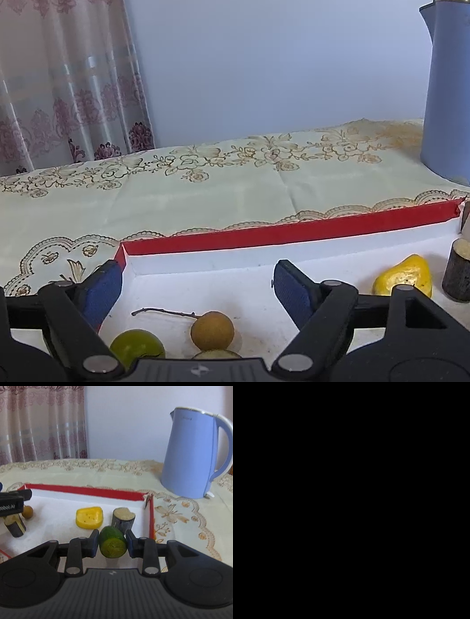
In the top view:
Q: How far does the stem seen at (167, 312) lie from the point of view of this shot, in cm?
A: Maybe 22.9 cm.
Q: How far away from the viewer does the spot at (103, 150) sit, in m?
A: 1.126 m.
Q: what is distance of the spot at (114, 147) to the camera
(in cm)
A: Roughly 115.7 cm from the viewpoint.
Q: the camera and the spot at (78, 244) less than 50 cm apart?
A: yes
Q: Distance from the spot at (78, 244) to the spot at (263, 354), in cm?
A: Approximately 22.7 cm.
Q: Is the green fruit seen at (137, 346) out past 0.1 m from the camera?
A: yes
